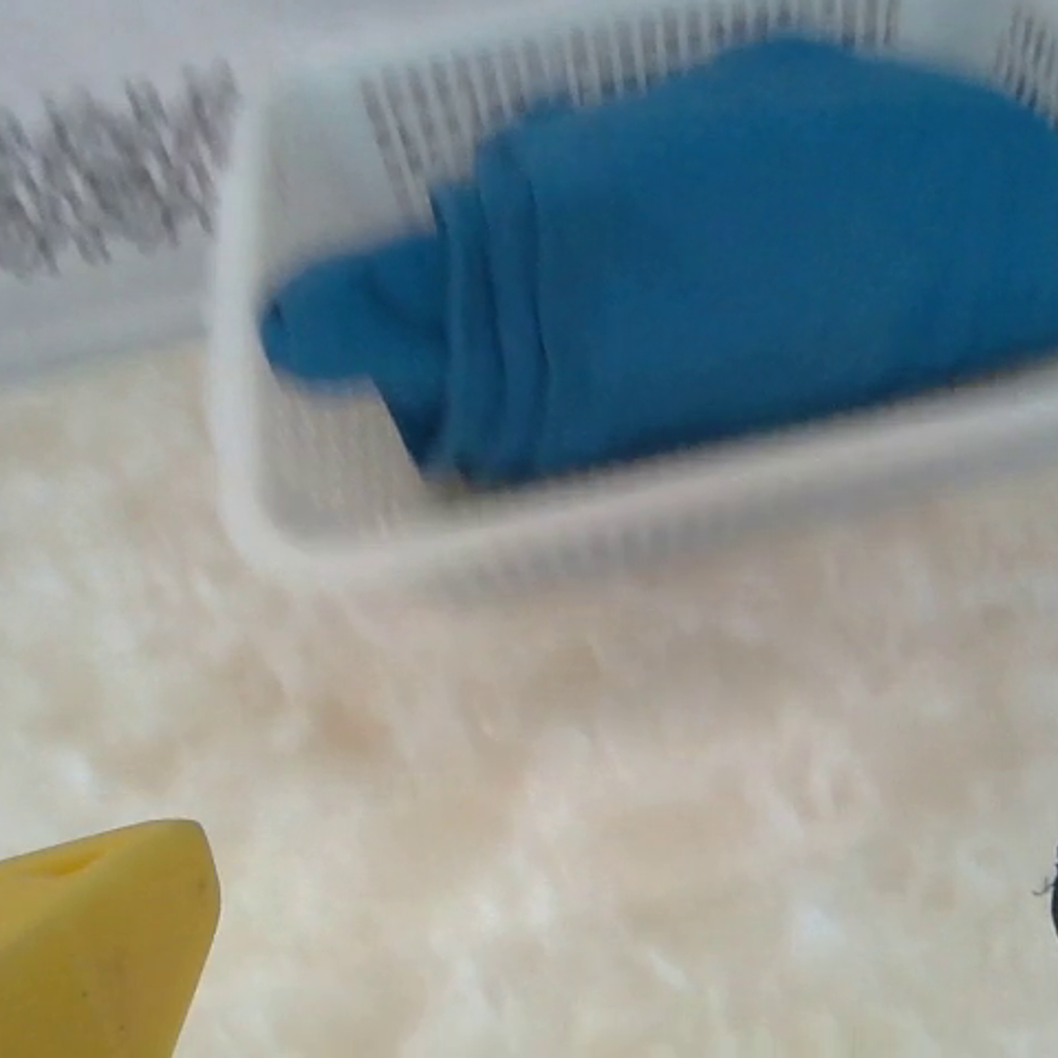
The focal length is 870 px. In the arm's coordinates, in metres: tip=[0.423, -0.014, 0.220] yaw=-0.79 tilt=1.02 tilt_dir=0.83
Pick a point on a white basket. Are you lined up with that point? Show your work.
White basket: pixel (781, 474)
Going straight down, the gripper lands at: (700, 1011)
Error right in the picture: about 0.033 m
Error up in the picture: about 0.132 m
Picture right, in the arm's axes = (cos(yaw), sin(yaw)) = (cos(-0.79), sin(-0.79)) = (0.704, -0.710)
Picture up, in the arm's axes = (-sin(yaw), cos(yaw)) = (0.710, 0.704)
Move = error right * picture right + error up * picture up = 0.033 * (0.704, -0.710) + 0.132 * (0.710, 0.704) = (0.117, 0.069) m
New position = tip + move = (0.423, -0.014) + (0.117, 0.069) = (0.540, 0.055) m
Length of the move = sqrt(0.117^2 + 0.069^2) = 0.136 m
Lined up (within 0.02 m)? 0.136 >= 0.02, so no
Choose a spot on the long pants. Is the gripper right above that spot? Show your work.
Long pants: pixel (748, 243)
Going straight down, the gripper lands at: (700, 1011)
Error right in the picture: about 0.030 m
Error up in the picture: about 0.228 m
Picture right, in the arm's axes = (cos(yaw), sin(yaw)) = (cos(-0.79), sin(-0.79)) = (0.704, -0.710)
Picture up, in the arm's axes = (-sin(yaw), cos(yaw)) = (0.710, 0.704)
Move = error right * picture right + error up * picture up = 0.030 * (0.704, -0.710) + 0.228 * (0.710, 0.704) = (0.183, 0.139) m
New position = tip + move = (0.423, -0.014) + (0.183, 0.139) = (0.606, 0.125) m
Length of the move = sqrt(0.183^2 + 0.139^2) = 0.230 m
Lined up (within 0.02 m)? 0.230 >= 0.02, so no
